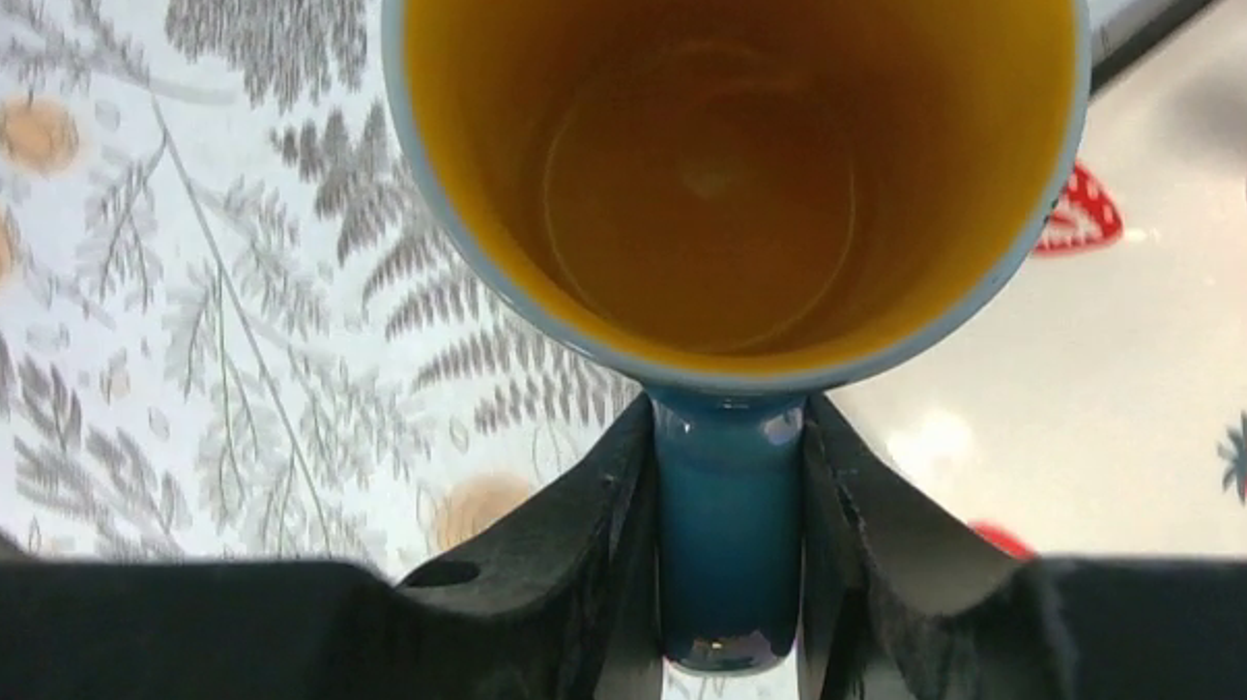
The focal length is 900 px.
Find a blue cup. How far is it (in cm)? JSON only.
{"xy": [736, 11], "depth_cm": 14.3}
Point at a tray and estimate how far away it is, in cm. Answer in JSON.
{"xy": [1181, 338], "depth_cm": 28.2}
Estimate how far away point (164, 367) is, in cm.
26.6
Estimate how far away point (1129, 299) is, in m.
0.277
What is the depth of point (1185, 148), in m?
0.267
